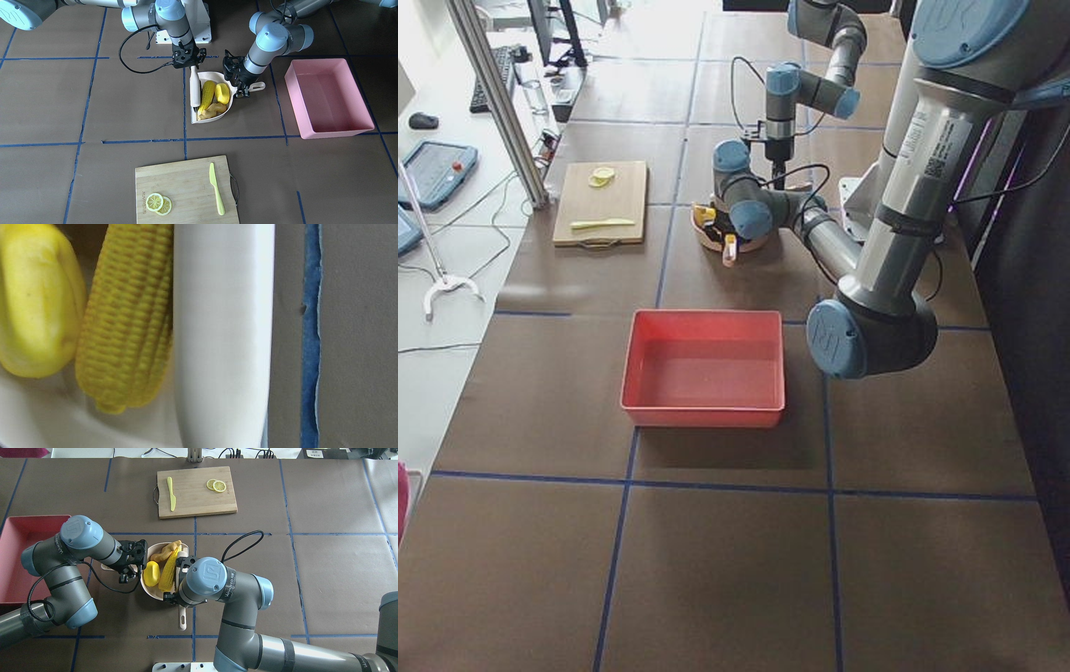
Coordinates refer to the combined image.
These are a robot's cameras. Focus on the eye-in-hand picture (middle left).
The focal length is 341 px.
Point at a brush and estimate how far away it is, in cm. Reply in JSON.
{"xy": [225, 361], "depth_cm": 10.5}
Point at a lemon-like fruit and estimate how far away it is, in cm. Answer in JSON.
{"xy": [28, 294], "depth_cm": 17.5}
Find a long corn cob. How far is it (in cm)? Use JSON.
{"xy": [132, 302], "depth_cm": 16.6}
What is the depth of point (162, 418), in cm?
22.0
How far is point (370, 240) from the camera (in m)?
0.186
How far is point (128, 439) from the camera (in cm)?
22.6
